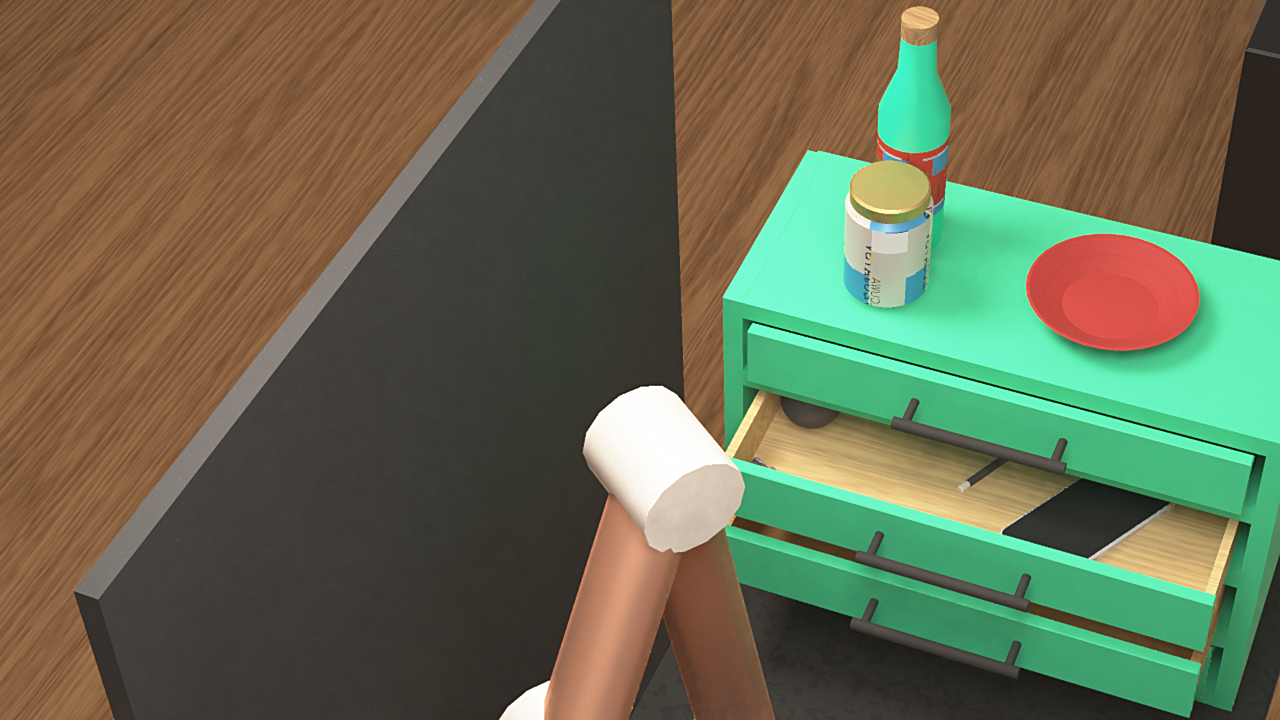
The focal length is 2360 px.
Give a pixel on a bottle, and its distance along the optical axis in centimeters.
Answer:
[918,110], 193.5 centimeters

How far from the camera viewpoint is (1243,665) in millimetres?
2094

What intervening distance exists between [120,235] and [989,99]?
1.56m

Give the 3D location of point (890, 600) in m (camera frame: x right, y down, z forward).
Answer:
(0.216, 0.207, 2.032)

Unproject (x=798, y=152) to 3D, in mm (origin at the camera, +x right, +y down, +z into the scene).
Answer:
(279, -366, 4158)

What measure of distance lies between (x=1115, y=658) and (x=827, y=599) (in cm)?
25.6

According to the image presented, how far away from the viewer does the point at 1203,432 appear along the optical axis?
6.207 ft

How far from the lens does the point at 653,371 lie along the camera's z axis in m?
2.57

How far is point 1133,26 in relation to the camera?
4.38 meters

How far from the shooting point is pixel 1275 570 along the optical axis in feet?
7.28

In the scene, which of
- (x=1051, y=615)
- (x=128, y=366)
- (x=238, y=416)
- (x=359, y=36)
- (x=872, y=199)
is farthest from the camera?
(x=359, y=36)

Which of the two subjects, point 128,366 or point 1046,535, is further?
point 128,366

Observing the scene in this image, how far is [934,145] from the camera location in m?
1.96

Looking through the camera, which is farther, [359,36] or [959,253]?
[359,36]

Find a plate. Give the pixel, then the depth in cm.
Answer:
(1112,291), 199.2 cm

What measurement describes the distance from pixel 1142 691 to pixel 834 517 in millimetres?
295

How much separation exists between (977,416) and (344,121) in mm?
2487

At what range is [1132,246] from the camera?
201.0cm

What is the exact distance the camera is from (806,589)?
81.43 inches
